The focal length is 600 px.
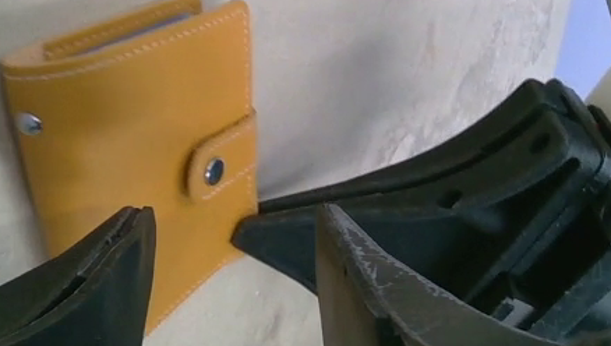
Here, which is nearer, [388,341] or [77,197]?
[388,341]

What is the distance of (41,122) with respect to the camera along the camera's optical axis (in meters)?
0.15

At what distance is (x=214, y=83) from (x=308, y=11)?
0.278 feet

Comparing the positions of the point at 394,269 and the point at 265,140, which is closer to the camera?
the point at 394,269

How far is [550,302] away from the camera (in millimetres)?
195

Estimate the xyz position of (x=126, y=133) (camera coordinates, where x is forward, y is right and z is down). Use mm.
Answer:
(164, -50, -11)

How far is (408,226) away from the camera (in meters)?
0.21

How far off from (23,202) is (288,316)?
18.3 cm

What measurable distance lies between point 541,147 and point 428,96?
21.0 centimetres

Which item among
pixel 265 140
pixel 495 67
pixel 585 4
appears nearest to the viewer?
pixel 265 140

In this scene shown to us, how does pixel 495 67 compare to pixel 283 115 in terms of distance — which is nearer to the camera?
pixel 283 115

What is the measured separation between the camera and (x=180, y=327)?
0.24 m

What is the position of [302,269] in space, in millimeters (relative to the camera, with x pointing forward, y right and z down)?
(232, -2, 36)

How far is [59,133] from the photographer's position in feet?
0.49

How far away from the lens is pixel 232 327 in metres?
0.28

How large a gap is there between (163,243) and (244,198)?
3.9 centimetres

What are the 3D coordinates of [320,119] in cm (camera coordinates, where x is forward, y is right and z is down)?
(28.7, 0.6, -2.6)

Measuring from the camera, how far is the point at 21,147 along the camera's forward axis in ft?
0.51

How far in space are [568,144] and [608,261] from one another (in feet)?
0.12

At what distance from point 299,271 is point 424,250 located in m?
0.05

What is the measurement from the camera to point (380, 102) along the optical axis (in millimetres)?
337

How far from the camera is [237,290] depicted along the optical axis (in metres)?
0.27

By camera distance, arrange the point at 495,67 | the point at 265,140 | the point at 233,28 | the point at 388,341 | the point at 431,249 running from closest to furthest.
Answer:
the point at 388,341 < the point at 233,28 < the point at 431,249 < the point at 265,140 < the point at 495,67
